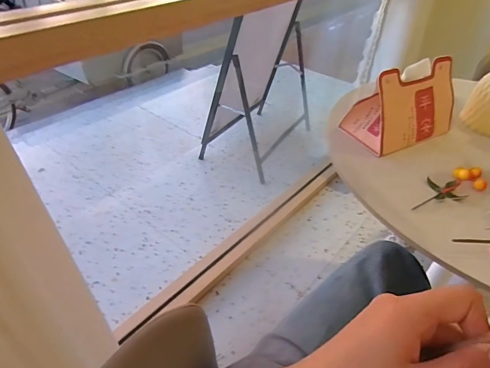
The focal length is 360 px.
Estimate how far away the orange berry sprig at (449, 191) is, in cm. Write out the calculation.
Endpoints: (412, 208), (486, 187)
Real size ~ 12.3 cm
Size in pixels = sqrt((486 - 412)**2 + (208 - 187)**2) = 77 px
Depth = focal length * real size / size in pixels = 360 * 12.3 / 77 = 57.5 cm
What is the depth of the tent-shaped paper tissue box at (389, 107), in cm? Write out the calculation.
Endpoints: (338, 127), (452, 87)
Real size ~ 22.7 cm
Size in pixels = sqrt((452 - 338)**2 + (127 - 87)**2) = 121 px
Depth = focal length * real size / size in pixels = 360 * 22.7 / 121 = 67.5 cm
